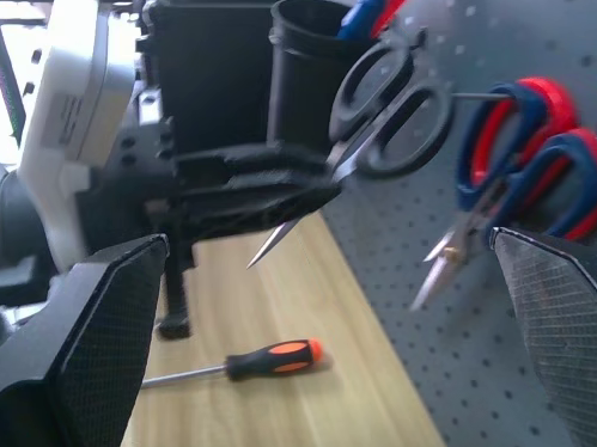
the screwdriver located at (235, 367) z-depth: 412 millimetres
estimated depth of the point at (43, 106): 132 millimetres
the point at (81, 183) observed depth: 162 millimetres
the point at (518, 435) distance from viewpoint: 298 millimetres
lens-to-point at (366, 30) distance: 325 millimetres
